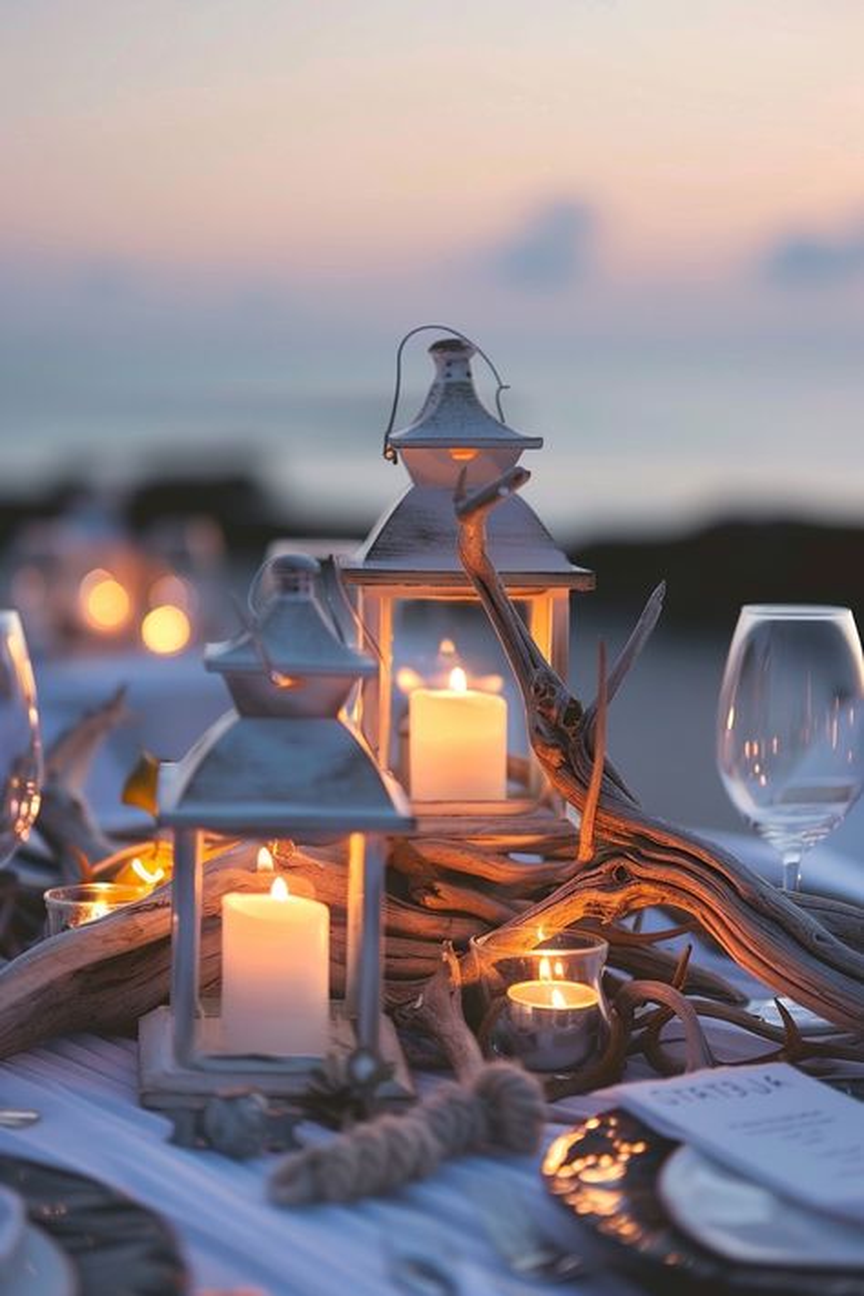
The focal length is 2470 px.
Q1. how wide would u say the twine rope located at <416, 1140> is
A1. Approximately 1.0 inches

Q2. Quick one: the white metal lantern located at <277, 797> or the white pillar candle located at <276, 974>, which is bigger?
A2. The white metal lantern

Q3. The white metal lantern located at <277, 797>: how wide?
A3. Approximately 3.9 inches

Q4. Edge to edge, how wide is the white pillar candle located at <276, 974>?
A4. Approximately 1.9 inches

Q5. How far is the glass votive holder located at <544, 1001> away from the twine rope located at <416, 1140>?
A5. Approximately 6.2 inches

